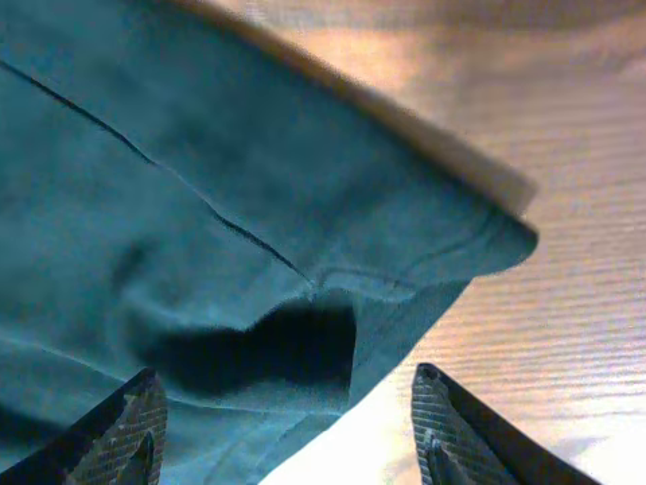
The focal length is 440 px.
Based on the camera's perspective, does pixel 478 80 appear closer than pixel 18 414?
Yes

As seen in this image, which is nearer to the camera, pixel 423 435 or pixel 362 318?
pixel 423 435

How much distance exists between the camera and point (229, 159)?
143mm

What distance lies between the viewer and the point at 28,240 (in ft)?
0.504

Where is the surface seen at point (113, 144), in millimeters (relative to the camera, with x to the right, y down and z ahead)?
(-69, -32, 138)

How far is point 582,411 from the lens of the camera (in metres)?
0.223

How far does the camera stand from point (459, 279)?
0.171m

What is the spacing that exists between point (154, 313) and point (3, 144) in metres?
0.080

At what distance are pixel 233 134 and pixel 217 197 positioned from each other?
2.3 cm

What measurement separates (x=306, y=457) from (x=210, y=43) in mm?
200

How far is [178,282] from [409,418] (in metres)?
0.132

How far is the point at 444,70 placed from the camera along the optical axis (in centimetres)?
13.3

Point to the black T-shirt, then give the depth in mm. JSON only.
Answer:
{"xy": [128, 202], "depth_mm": 149}

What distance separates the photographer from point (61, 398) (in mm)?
192

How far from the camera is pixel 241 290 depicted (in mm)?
166

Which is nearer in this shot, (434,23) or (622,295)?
(434,23)

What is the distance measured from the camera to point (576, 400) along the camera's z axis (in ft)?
0.715

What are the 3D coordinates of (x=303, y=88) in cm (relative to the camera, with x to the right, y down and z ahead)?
(-0.6, -4.6, 13.1)
